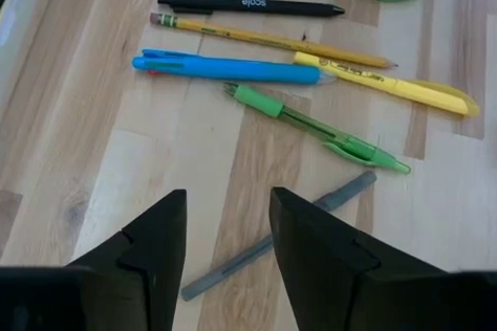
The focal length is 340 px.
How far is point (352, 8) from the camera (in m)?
0.27
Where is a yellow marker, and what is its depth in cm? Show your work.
Position in the image: (433, 94)
Edges: (296, 54), (478, 107)
Size in pixels = √((478 - 296)² + (107 - 54)²) = 190 px
Actual size ≈ 13.7 cm
Depth = focal length · actual size / size in pixels = 340 · 13.7 / 190 = 24.5 cm
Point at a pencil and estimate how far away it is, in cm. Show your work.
Position in the image: (163, 20)
Edges: (150, 17), (395, 65)
Size in pixels = √((395 - 150)² + (65 - 17)²) = 250 px
Actual size ≈ 19.0 cm
Depth = focal length · actual size / size in pixels = 340 · 19.0 / 250 = 25.8 cm
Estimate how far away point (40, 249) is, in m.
0.22
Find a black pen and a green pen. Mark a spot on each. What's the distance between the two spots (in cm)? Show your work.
Black pen: at (195, 4), depth ≈ 26.0 cm
Green pen: at (345, 144), depth ≈ 23.6 cm
Offset across the image ≈ 15.0 cm
Depth offset = 26.0 - 23.6 = 2.4 cm
Distance = √(offset across the image² + depth offset²) = √(15.0² + 2.4²) = 15.2 cm
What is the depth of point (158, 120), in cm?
24.1
